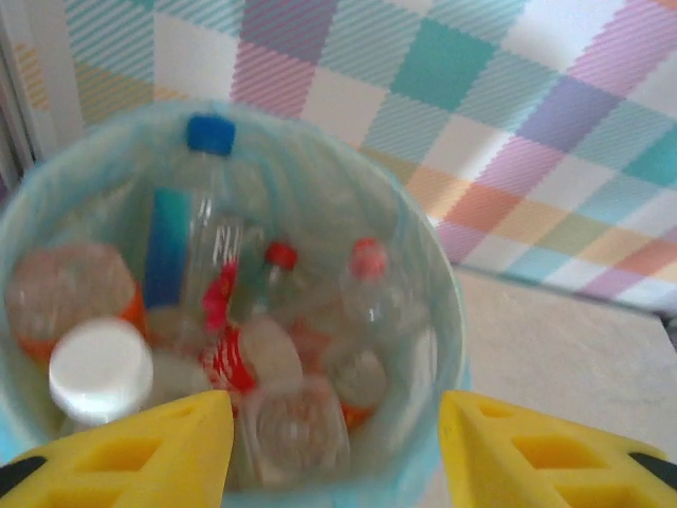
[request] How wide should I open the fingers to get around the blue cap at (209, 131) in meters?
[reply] around 0.03 m
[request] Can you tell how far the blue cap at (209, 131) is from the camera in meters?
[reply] around 0.28 m
